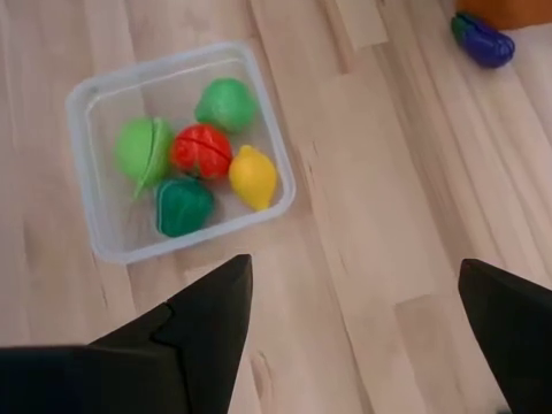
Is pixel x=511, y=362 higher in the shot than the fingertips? no
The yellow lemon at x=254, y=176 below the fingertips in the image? no
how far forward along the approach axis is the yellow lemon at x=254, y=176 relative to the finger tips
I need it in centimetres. 22.8
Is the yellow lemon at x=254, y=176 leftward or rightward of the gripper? left
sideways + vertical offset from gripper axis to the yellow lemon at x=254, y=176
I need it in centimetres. left 6.9, down 3.3
